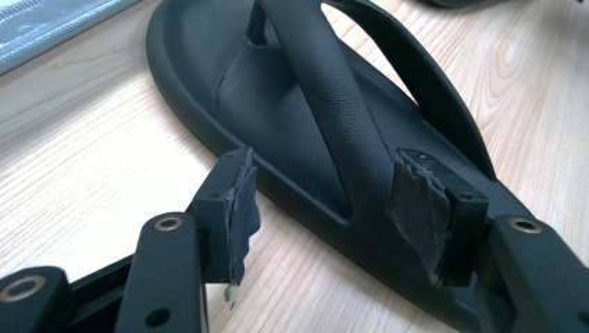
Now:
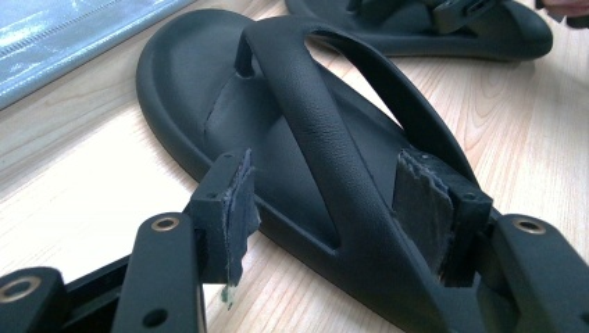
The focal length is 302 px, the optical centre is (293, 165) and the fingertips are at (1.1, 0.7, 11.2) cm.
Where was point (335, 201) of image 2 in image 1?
[348, 170]
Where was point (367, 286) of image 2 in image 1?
[377, 256]
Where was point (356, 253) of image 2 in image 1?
[367, 224]
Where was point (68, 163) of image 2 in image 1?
[79, 126]
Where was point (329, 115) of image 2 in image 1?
[346, 83]
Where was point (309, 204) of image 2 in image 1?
[321, 173]
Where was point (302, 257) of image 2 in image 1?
[312, 227]
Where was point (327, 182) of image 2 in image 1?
[340, 151]
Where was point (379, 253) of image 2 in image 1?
[389, 227]
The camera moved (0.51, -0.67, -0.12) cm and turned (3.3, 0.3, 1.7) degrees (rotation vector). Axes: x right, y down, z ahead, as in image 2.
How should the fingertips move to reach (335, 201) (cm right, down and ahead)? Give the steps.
In image 1: (348, 170)
Lens distortion: small
Corrected for the turn = (348, 170) rotated by (-3.3, -0.3, -1.7) degrees = (347, 186)
Shift in y = 186 - 201 = -15 px
Pixels from centre = 186 - 165 = 21 px
Depth = (focal length * move down - pixels from centre * move ahead) / shift = (302 * (-0.67) - 21 * (-0.12)) / (-15) = (-202.34 - (-2.52)) / (-15) = -199.82 / (-15) = 13.3 cm
Right of the camera = (x - centre x) * depth / focal length = (335 - 293) * 13.3 / 302 = 1.8 cm
Down from the camera = (y - centre y) * depth / focal length = (201 - 165) * 13.3 / 302 = 1.6 cm
Offset = (right, down, depth) - fingertips = (1.8, 1.6, 13.3) - (1.1, 0.7, 11.2) = (0.7, 0.9, 2.1) cm
Would the fingertips close on that exact spot? no
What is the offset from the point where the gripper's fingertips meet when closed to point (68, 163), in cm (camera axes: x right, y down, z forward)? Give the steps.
In image 1: (79, 126)
Lens distortion: small
Corrected for the turn = (79, 126) rotated by (-3.3, -0.3, -1.7) degrees = (77, 150)
Shift in y = 150 - 163 = -13 px
Pixels from centre = 150 - 165 = -15 px
Depth = (focal length * move down - pixels from centre * move ahead) / shift = (302 * (-0.67) - (-15) * (-0.12)) / (-13) = (-202.34 - 1.8) / (-13) = -204.14 / (-13) = 15.7 cm
Right of the camera = (x - centre x) * depth / focal length = (68 - 293) * 15.7 / 302 = -11.7 cm
Down from the camera = (y - centre y) * depth / focal length = (163 - 165) * 15.7 / 302 = -0.1 cm
Offset = (right, down, depth) - fingertips = (-11.7, -0.1, 15.7) - (1.1, 0.7, 11.2) = (-12.8, -0.8, 4.5) cm
Would the fingertips close on that exact spot? no
